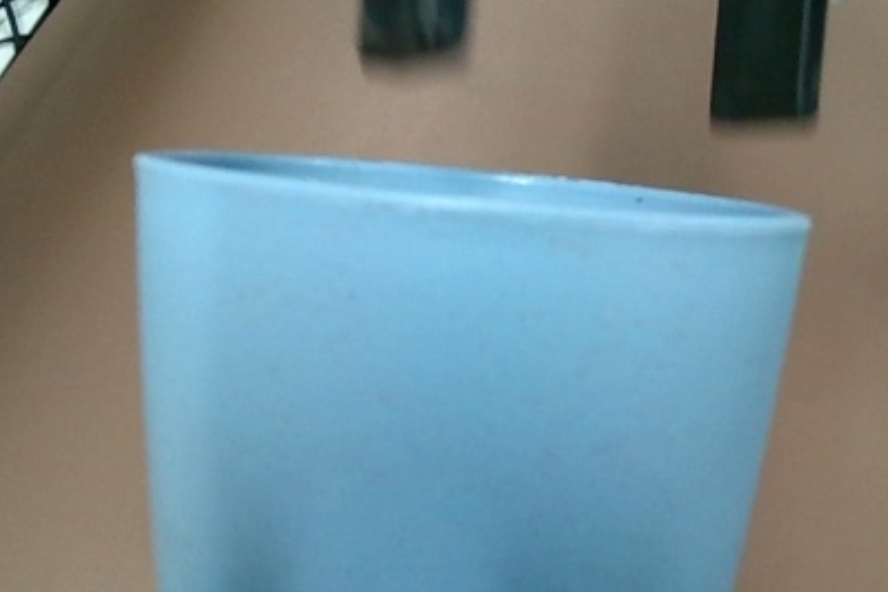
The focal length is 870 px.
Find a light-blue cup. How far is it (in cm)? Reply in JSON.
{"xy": [457, 408], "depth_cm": 8.1}
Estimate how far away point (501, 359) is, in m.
0.079
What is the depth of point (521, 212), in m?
0.077
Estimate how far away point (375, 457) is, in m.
0.083
